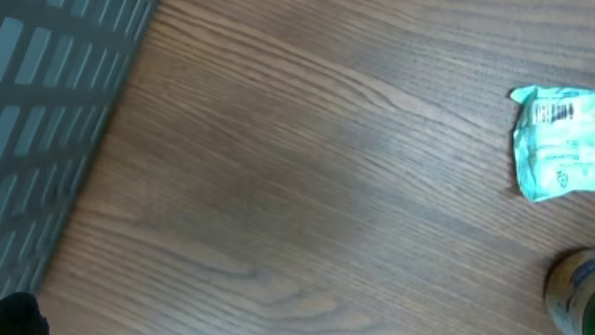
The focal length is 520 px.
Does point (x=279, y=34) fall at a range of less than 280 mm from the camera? No
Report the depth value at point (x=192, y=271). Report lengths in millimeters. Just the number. 396
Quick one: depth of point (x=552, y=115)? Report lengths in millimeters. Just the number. 345
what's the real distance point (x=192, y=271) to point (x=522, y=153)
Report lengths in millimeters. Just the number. 254
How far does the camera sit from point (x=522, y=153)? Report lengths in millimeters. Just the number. 358
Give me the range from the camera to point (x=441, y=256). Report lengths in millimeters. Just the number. 381
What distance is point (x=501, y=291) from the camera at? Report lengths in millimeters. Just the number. 379
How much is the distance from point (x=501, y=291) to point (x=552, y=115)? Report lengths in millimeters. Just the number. 131
